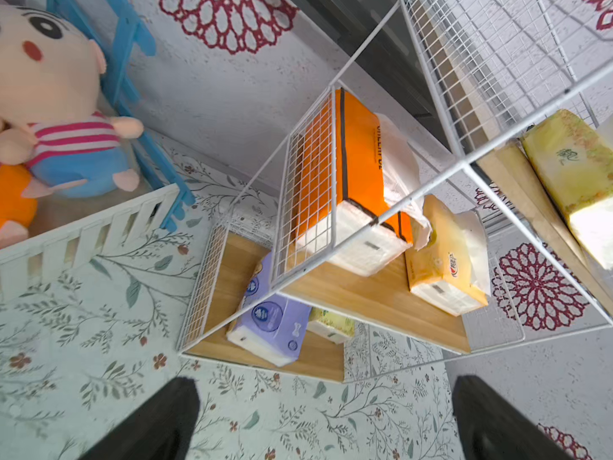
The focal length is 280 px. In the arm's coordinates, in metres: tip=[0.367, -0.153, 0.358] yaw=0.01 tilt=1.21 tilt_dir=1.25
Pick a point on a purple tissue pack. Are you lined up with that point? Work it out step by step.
Purple tissue pack: at (269, 330)
Spot straight below the gripper: (122, 429)
Offset right in the picture: about 0.128 m
Offset up in the picture: about 0.111 m
Picture right, in the arm's axes = (cos(yaw), sin(yaw)) = (cos(0.01), sin(0.01)) = (1.000, 0.010)
Picture up, in the arm's axes = (-sin(yaw), cos(yaw)) = (-0.010, 1.000)
Move = offset right * picture right + offset up * picture up = 0.128 * (1.000, 0.010) + 0.111 * (-0.010, 1.000) = (0.127, 0.112) m
Goal = tip + move = (0.367, -0.153) + (0.127, 0.112) = (0.494, -0.041) m
Length of the move = sqrt(0.127^2 + 0.112^2) = 0.169 m
Lined up (within 0.02 m)? 0.169 >= 0.02, so no
